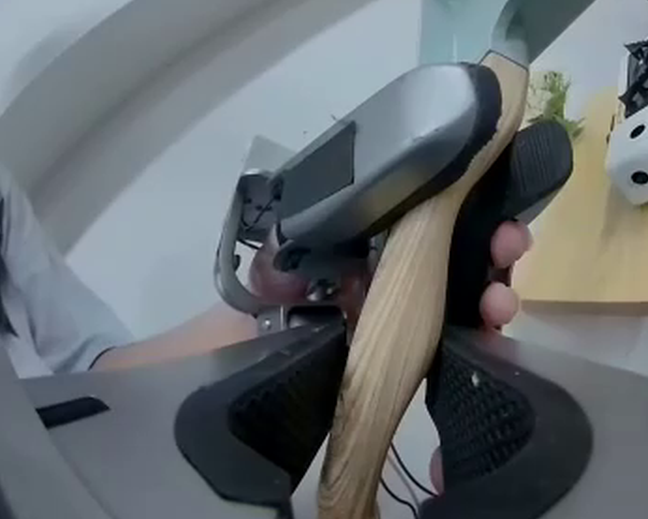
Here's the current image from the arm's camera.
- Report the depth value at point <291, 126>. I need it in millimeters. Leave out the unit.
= 439
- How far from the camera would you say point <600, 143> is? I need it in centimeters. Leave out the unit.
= 33.3
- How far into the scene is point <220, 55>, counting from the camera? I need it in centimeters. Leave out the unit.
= 44.5
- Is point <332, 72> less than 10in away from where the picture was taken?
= no
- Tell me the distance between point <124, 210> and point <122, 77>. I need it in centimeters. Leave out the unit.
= 23.5
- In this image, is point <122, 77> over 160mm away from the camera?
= yes
